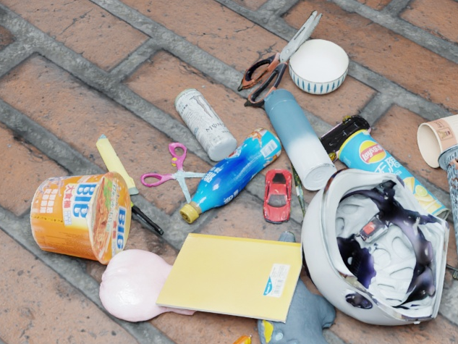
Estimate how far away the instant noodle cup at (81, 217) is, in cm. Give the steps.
Edge pixels: (30, 217), (131, 217)
Physical size across the view ≈ 16.4 cm
Size in pixels = 131 − 30 = 101 px
Focal length ≈ 660 px
Depth = focal length × physical size / size in pixels = 660 × 16.4 / 101 = 107.2 cm
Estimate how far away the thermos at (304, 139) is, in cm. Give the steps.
Edge pixels: (273, 90), (324, 187)
Physical size across the view ≈ 19.7 cm
Size in pixels = √((324 − 273)² + (187 − 90)²) = 110 px
Depth = focal length × physical size / size in pixels = 660 × 19.7 / 110 = 118.2 cm
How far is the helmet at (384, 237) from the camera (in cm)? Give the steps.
Edge pixels: (374, 172), (374, 324)
Physical size across the view ≈ 23.3 cm
Size in pixels = 324 − 172 = 152 px
Depth = focal length × physical size / size in pixels = 660 × 23.3 / 152 = 101.2 cm
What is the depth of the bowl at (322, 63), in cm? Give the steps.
Edge pixels: (288, 66), (348, 66)
Physical size across the view ≈ 11.7 cm
Size in pixels = 348 − 288 = 60 px
Depth = focal length × physical size / size in pixels = 660 × 11.7 / 60 = 128.7 cm
